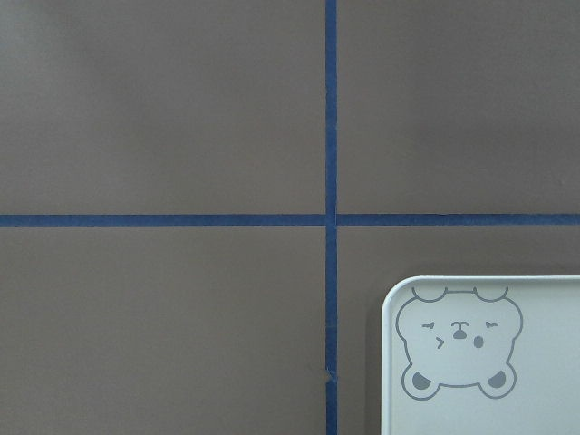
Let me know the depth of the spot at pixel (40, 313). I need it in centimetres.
35.6
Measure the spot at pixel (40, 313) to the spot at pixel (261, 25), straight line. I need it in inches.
12.2
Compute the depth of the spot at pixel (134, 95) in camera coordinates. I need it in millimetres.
360
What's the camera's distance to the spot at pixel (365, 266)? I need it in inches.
14.4
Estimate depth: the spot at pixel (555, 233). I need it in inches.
14.7
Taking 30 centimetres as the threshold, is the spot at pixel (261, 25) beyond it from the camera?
yes
